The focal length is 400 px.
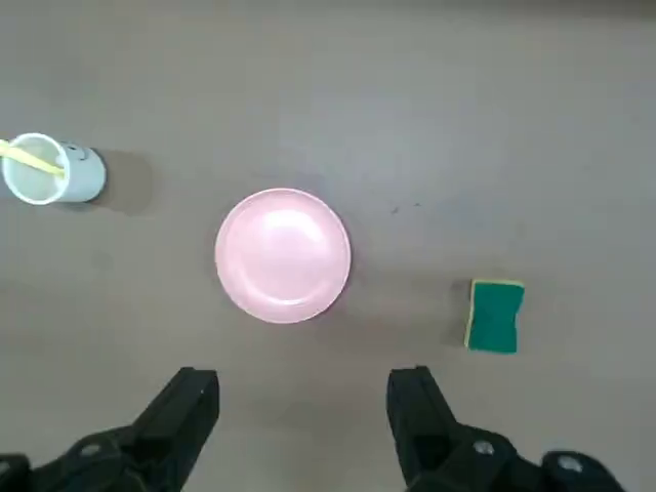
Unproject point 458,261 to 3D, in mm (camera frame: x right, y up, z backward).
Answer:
(187, -17, -581)

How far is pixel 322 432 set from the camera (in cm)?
62.5

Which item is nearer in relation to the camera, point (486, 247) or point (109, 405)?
point (486, 247)

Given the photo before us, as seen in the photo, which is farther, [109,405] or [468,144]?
[109,405]

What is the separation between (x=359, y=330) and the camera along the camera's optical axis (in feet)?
1.98

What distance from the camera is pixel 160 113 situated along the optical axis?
596 millimetres

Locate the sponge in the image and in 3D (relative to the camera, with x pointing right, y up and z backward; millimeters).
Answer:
(494, 315), at (229, -91, -555)

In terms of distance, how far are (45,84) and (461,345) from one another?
752 millimetres

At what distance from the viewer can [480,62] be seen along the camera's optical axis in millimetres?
548

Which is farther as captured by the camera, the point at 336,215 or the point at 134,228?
the point at 134,228

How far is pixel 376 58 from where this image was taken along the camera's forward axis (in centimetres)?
56.0

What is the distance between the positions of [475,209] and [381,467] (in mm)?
425

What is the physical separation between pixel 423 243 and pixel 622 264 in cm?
28.3

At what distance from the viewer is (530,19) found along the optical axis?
0.54 meters

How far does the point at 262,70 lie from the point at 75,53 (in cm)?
29.2

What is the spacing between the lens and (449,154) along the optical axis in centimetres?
56.6

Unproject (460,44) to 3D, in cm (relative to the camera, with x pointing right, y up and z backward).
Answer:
(18.0, 28.6, -54.7)

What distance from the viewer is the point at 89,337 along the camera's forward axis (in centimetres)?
64.6
